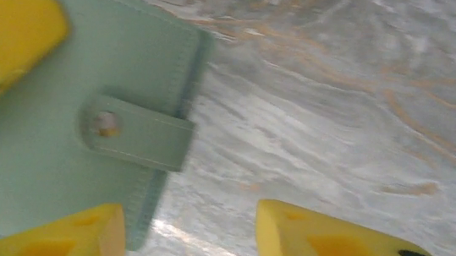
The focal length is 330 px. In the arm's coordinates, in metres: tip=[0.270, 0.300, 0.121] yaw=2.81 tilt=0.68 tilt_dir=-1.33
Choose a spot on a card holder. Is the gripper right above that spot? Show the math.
Card holder: pixel (41, 143)
Going straight down, the gripper lands at: (263, 171)
Offset right in the picture ~ -0.062 m
Offset up in the picture ~ 0.021 m
Picture right, in the arm's axes = (cos(yaw), sin(yaw)) = (cos(2.81), sin(2.81)) = (-0.946, 0.326)
Picture up, in the arm's axes = (-sin(yaw), cos(yaw)) = (-0.326, -0.946)
Move = offset right * picture right + offset up * picture up = -0.062 * (-0.946, 0.326) + 0.021 * (-0.326, -0.946) = (0.052, -0.040) m
Target = tip + move = (0.270, 0.300) + (0.052, -0.040) = (0.322, 0.260) m
Distance to move = sqrt(0.052**2 + (-0.040)**2) = 0.066 m
Lined up (within 0.02 m)? 0.066 >= 0.02, so no
